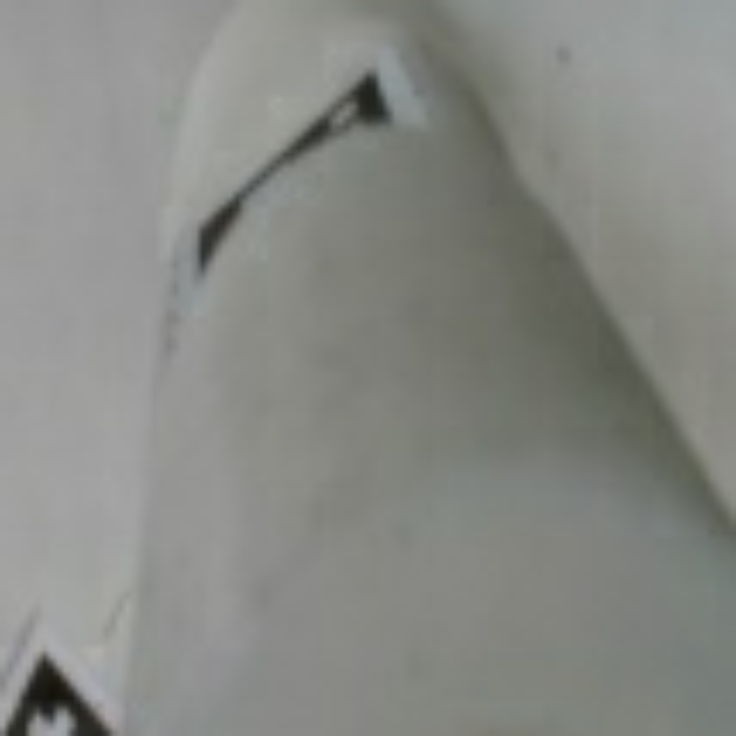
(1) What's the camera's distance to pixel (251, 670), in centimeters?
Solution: ~5.2 cm
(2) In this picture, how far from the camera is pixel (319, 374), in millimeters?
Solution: ~63 mm
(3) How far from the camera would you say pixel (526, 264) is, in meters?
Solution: ~0.073 m
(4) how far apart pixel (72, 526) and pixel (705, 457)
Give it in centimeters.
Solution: ~9.0 cm
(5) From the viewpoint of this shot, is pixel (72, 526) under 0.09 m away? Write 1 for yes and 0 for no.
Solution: 0
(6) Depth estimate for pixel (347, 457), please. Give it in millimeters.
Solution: ~56 mm
